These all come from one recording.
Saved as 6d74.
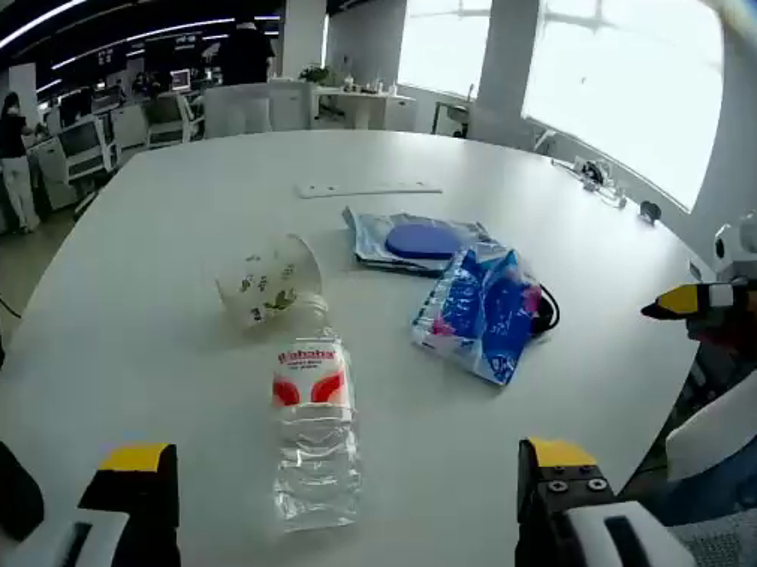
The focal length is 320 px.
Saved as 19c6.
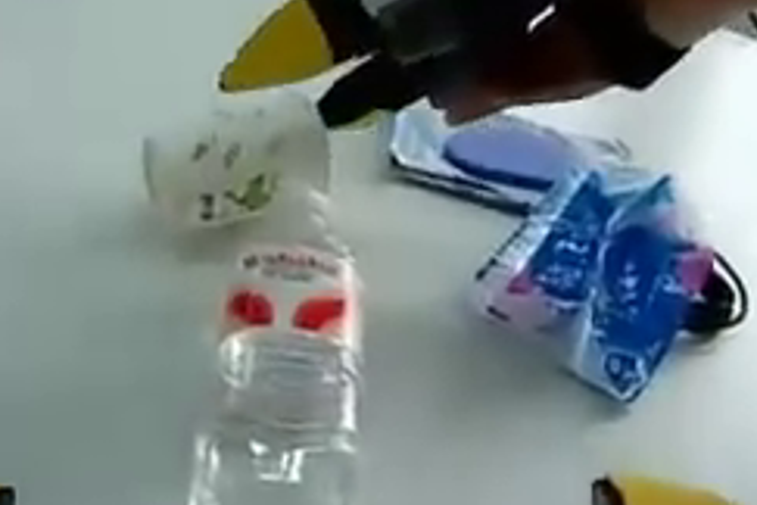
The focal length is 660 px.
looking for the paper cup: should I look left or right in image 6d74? left
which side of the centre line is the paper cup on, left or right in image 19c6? left
